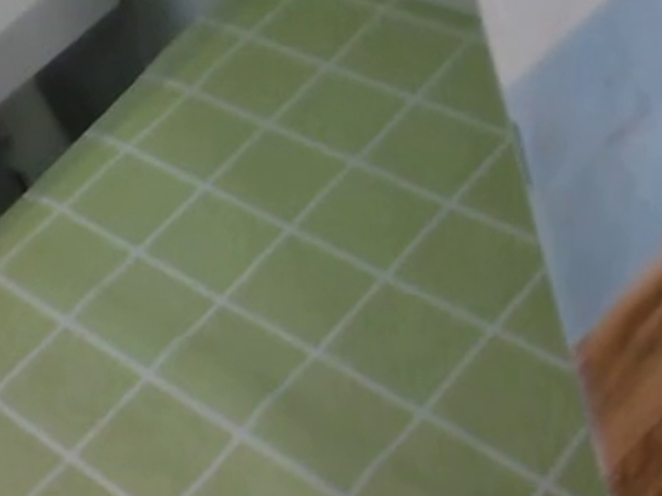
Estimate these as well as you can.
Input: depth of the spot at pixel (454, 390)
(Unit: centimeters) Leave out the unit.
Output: 47.6
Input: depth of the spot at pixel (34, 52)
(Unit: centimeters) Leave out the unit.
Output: 70.9
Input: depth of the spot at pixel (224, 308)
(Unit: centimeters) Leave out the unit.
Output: 52.4
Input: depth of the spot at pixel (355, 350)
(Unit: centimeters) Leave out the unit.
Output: 49.6
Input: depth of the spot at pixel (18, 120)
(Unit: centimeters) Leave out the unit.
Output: 75.1
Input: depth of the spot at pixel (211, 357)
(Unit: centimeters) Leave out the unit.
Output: 50.9
